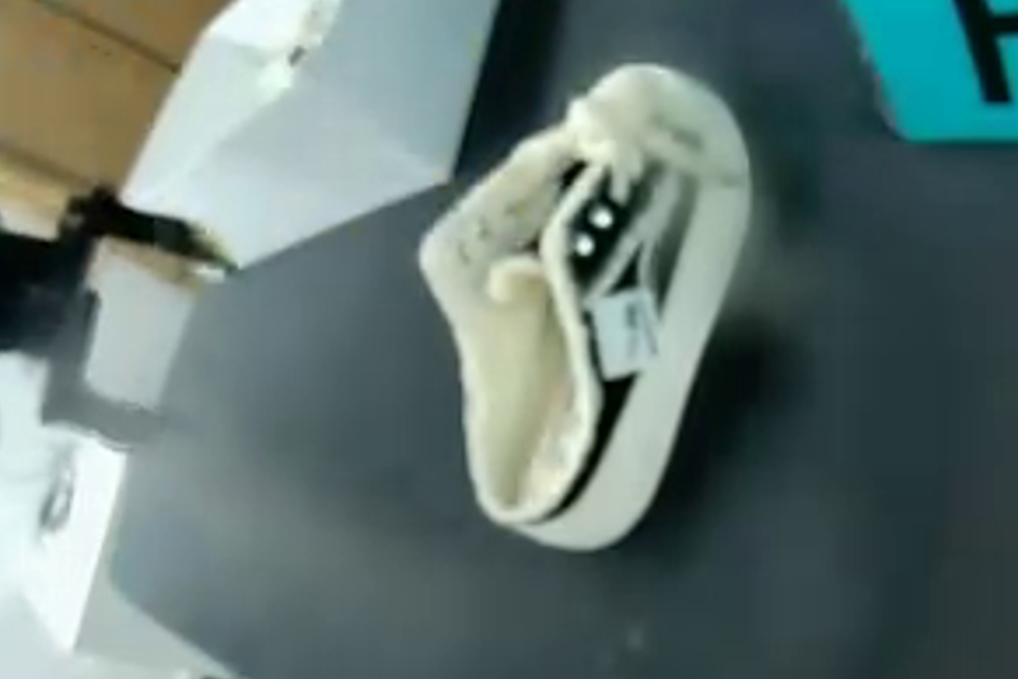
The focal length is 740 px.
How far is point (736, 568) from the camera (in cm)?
28.8
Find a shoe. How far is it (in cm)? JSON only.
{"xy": [592, 292], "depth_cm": 29.3}
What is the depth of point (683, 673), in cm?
28.9
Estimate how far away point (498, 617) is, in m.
0.370
